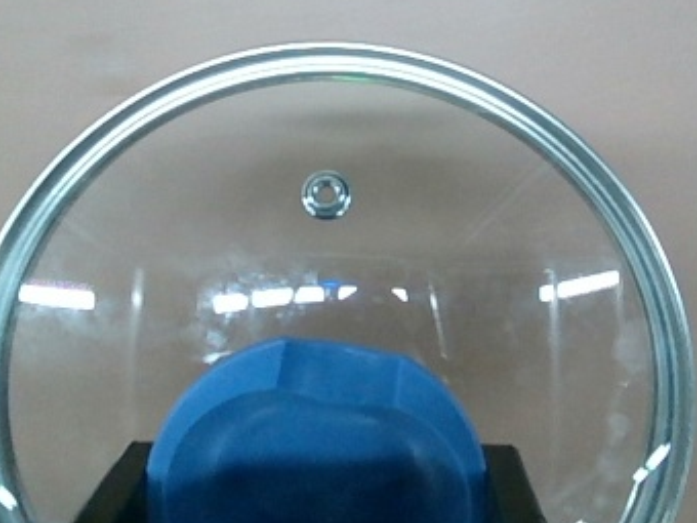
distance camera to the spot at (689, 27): 334 mm
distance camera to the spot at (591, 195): 189 mm
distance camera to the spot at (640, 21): 334 mm
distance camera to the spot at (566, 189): 330 mm
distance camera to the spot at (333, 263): 338 mm
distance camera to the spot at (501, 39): 339 mm
